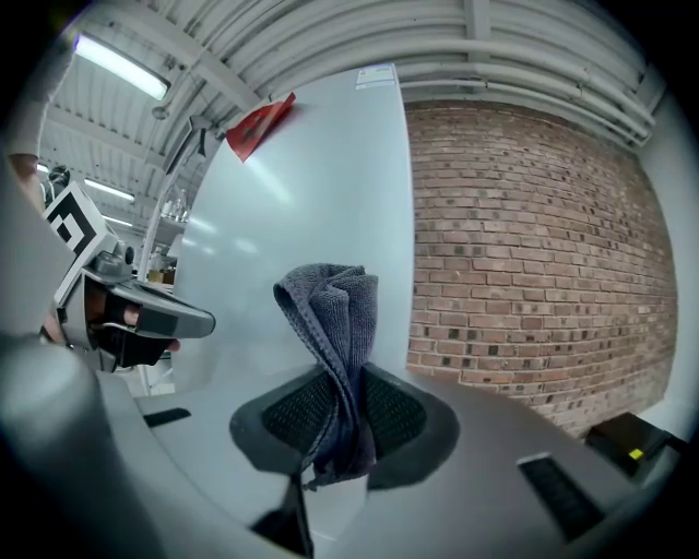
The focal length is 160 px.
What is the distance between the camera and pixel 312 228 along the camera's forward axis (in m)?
0.151

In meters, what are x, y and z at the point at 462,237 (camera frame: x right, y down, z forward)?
(0.492, -0.195, 0.623)

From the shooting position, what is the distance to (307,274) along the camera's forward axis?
4.33 inches

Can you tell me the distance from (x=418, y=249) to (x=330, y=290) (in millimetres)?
688

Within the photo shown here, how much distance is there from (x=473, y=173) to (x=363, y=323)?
98.6cm

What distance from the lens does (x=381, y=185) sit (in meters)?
0.133

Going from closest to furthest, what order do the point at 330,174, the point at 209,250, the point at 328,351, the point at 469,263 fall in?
the point at 328,351 < the point at 330,174 < the point at 209,250 < the point at 469,263

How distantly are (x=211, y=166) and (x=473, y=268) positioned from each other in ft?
3.211

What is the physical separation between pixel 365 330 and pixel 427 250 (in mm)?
682

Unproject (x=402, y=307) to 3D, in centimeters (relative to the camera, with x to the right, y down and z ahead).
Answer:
(3.9, 1.8, 11.7)

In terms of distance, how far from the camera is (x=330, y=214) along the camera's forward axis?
14.6cm

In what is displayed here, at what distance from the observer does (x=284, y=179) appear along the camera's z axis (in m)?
0.177

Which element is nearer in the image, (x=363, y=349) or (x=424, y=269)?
(x=363, y=349)

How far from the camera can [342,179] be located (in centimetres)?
14.8

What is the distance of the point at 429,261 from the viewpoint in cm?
66.7

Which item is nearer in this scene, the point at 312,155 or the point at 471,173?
the point at 312,155

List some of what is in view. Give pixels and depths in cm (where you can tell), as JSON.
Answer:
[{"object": "cloth", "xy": [333, 318], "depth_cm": 9.8}, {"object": "brick wall", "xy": [524, 252]}]

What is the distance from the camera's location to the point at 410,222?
0.123 metres
